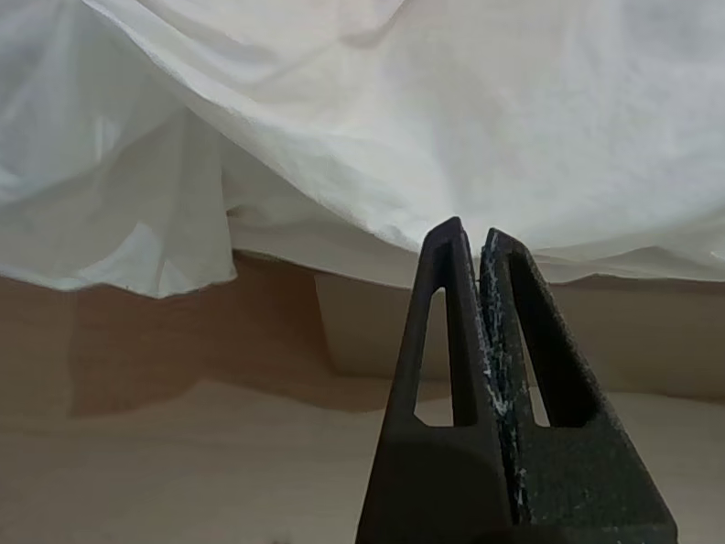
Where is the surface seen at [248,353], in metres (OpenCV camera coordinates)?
(-0.178, 0.130, 0.977)

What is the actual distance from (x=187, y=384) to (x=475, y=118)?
0.68 m

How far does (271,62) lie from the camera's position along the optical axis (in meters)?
0.39

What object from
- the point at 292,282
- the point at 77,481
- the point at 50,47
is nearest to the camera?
the point at 50,47

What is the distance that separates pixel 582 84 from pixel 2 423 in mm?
931

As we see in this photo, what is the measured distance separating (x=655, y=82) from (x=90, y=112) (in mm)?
379

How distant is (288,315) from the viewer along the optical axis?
1.02 metres

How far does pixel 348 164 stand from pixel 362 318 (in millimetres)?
455

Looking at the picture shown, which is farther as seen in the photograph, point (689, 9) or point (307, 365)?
point (307, 365)

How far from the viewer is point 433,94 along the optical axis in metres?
0.46

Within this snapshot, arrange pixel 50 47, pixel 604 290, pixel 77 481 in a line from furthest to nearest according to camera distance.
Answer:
pixel 77 481
pixel 604 290
pixel 50 47

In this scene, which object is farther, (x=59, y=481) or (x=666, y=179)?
(x=59, y=481)

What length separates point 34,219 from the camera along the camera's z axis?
437 mm

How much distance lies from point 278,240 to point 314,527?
39.5 centimetres

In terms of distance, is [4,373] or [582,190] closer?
[582,190]

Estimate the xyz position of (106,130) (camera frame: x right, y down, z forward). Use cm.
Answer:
(-16.3, -9.1, 40.6)

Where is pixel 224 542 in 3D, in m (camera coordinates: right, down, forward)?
(-0.173, 0.347, 0.784)

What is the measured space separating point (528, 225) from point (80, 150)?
29.6 centimetres

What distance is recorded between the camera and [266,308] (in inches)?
40.80

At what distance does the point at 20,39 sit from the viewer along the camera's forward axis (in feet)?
1.15

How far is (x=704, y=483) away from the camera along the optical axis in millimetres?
753

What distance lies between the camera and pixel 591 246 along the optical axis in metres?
0.43

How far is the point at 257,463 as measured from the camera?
84.8cm
